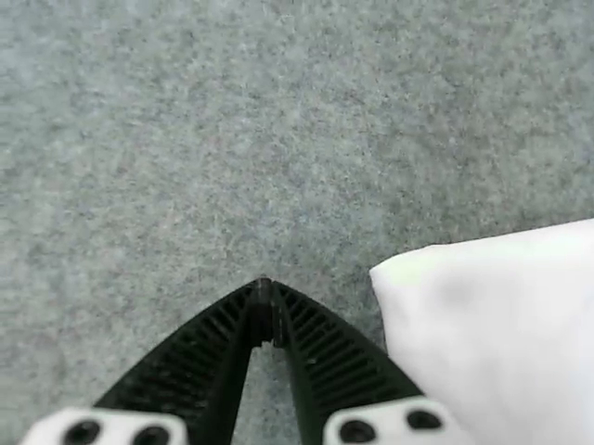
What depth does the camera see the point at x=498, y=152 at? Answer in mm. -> 156 millimeters.
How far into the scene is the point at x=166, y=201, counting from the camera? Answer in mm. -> 144 millimeters.
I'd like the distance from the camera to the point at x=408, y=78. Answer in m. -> 0.162 meters.
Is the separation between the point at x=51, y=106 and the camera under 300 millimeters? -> Yes.
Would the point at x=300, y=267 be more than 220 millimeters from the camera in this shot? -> No.
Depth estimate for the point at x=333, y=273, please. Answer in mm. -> 141 millimeters.
